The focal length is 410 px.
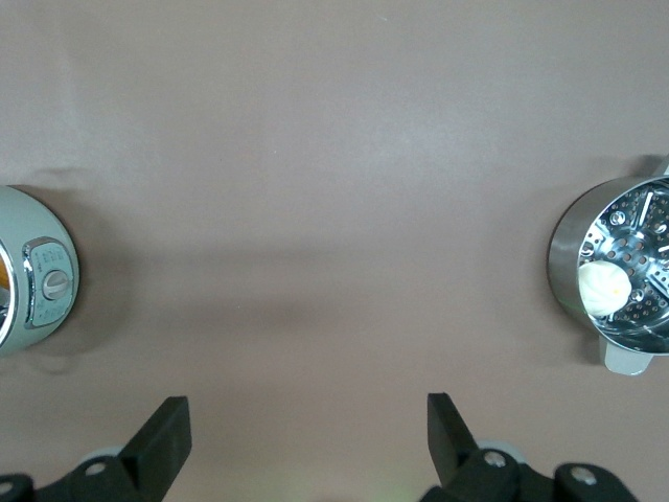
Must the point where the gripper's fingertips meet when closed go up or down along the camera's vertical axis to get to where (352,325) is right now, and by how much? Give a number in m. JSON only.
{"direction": "down", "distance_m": 0.053}

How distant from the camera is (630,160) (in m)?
0.571

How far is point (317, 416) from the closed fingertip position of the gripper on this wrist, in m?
0.526

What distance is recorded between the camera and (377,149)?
0.580m

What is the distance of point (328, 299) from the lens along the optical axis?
2.027 ft

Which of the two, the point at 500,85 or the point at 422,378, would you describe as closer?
the point at 500,85

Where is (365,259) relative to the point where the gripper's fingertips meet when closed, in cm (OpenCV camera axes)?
(5.3, -4.9, 44.2)

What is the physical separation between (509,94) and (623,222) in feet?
0.824

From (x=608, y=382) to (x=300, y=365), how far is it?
0.482 metres

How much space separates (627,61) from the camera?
55.1 centimetres

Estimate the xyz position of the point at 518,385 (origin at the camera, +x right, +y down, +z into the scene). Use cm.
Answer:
(28.5, 20.8, 63.0)

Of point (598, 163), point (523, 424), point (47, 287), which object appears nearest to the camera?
point (47, 287)

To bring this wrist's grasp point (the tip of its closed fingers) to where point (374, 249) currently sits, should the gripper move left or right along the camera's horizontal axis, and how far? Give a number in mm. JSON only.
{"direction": "right", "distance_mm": 67}

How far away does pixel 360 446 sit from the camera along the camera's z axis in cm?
65.4

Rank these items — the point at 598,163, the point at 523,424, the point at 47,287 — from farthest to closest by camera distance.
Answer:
the point at 523,424
the point at 598,163
the point at 47,287

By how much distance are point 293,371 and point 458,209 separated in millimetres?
355

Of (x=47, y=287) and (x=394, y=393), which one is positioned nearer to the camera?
(x=47, y=287)

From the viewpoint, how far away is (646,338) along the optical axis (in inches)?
22.80

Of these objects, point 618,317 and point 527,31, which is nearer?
point 527,31

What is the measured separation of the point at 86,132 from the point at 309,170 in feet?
1.098

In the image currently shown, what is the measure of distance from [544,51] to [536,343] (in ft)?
1.386

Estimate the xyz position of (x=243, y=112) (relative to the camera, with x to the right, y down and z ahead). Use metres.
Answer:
(-0.135, -0.201, 0.579)

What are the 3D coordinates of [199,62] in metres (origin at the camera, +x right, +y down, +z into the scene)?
(-0.196, -0.270, 0.570)

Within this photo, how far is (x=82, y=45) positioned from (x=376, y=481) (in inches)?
31.63

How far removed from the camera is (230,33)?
563 mm

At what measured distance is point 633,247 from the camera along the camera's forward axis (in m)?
0.591

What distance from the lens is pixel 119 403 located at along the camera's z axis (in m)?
0.656
